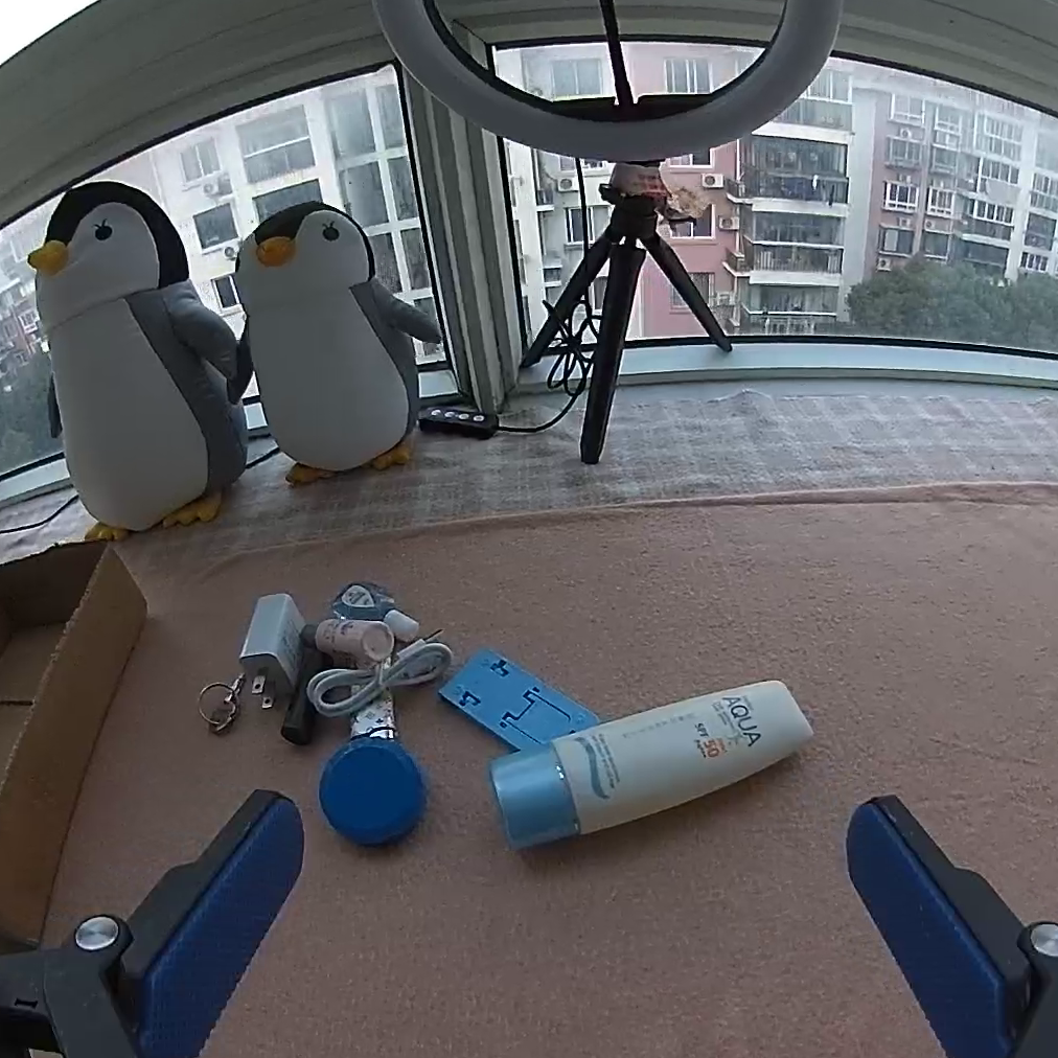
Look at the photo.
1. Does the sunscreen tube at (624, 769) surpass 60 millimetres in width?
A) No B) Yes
A
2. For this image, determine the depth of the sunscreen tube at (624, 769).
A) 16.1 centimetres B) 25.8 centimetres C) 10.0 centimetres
B
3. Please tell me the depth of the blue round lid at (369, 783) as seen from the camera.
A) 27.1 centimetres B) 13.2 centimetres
A
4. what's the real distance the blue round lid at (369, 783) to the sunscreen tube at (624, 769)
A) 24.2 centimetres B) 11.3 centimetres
B
